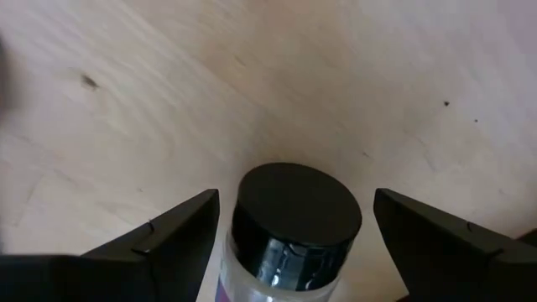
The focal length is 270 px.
(1) the black cap at <297, 215> less than 0.046 m from the end effector fingertips
Write 1 for yes and 0 for no.
Solution: 1
